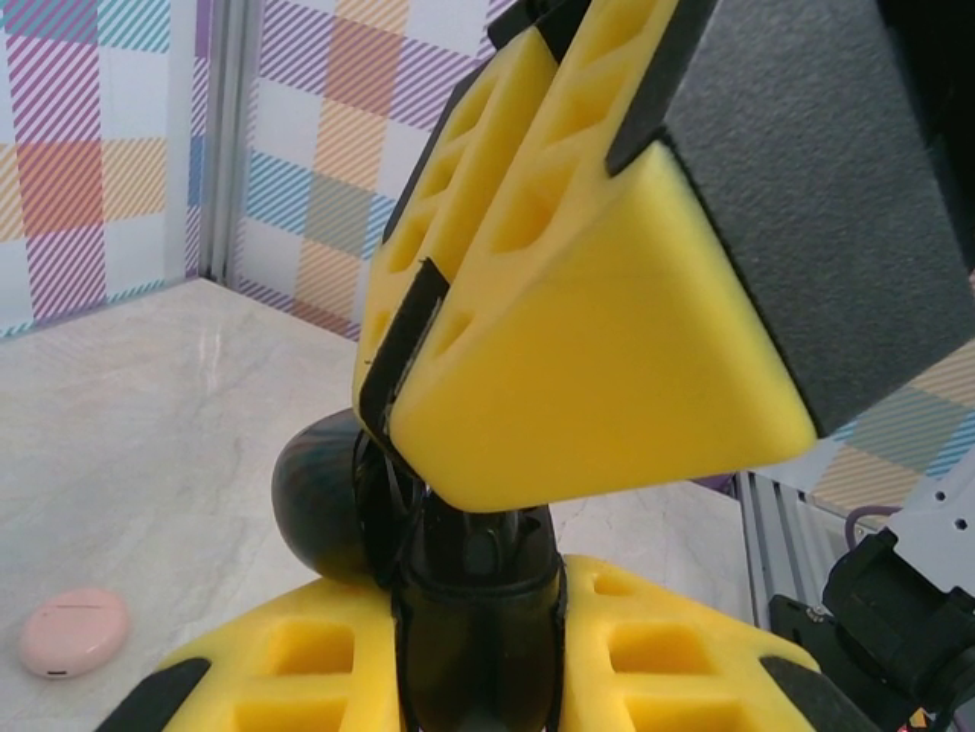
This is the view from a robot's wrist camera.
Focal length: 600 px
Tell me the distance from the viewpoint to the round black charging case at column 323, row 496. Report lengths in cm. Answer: 6.8 cm
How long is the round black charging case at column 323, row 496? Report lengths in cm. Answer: 1.9 cm
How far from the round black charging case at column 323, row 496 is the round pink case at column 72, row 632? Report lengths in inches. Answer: 13.5 in
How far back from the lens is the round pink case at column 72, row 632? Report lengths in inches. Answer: 12.5 in
